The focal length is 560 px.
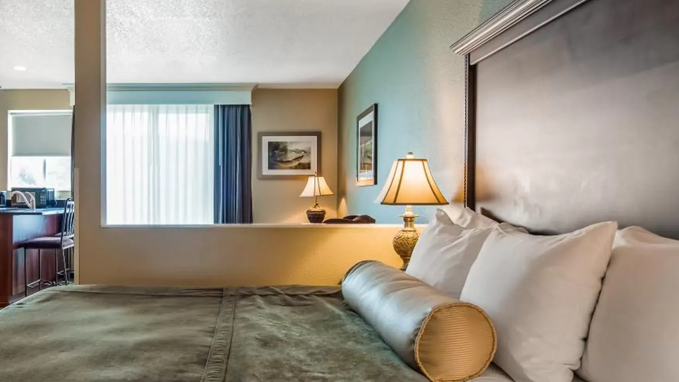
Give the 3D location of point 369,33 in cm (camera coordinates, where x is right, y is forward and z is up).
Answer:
(24, 470, 133)

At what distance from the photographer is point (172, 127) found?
7333mm

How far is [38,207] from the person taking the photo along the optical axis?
6132 millimetres

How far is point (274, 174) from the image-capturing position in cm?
756

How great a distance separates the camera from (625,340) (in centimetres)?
134

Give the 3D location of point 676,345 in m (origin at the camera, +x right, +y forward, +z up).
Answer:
(0.63, 1.22, -0.29)

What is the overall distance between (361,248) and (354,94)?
136 inches

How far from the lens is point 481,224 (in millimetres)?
2410

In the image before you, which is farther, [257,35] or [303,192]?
[303,192]

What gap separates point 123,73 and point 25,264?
2334 mm

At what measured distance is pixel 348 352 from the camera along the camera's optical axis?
1592 millimetres

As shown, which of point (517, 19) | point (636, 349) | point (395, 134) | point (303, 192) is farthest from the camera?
point (303, 192)

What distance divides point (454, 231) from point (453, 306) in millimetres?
812

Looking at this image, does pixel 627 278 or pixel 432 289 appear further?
pixel 432 289

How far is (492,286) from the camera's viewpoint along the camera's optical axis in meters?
1.65

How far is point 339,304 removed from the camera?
2207 mm

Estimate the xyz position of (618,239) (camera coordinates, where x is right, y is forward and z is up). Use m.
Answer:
(0.68, 1.55, -0.11)

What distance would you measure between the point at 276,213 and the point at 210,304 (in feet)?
18.0

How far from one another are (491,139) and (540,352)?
1.29m

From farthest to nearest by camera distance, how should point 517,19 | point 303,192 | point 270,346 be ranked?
point 303,192 → point 517,19 → point 270,346

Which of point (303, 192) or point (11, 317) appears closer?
point (11, 317)

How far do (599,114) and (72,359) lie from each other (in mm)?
1640

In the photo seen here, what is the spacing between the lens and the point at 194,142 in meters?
7.37
